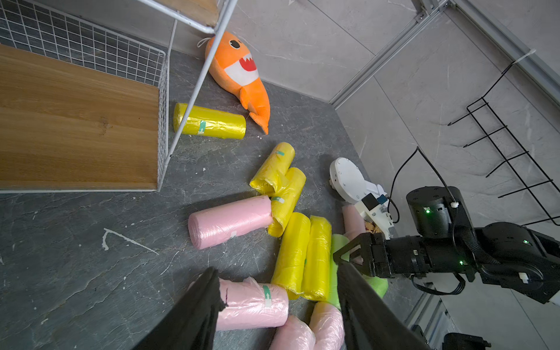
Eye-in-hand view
what depth is the spot at pixel (57, 186) at
Use cm. Round it. Answer: 23 cm
What is the distance between the camera and the spot at pixel (127, 137), in cm? Round it. Answer: 29 cm
Looking at this photo, what's the depth of the spot at pixel (172, 264), in cm? Round it. Answer: 26 cm
depth of the spot at pixel (347, 164)
Use cm. Round it. Answer: 58 cm
For this image, determine the depth of the spot at pixel (419, 217). Use cm. Round it. Answer: 30 cm
So how far away from us is the spot at pixel (366, 132) in this picture, in cm? Round it. Answer: 82 cm
Along the viewing direction, how far away is the spot at pixel (262, 12), in cm? Round it. Answer: 49 cm
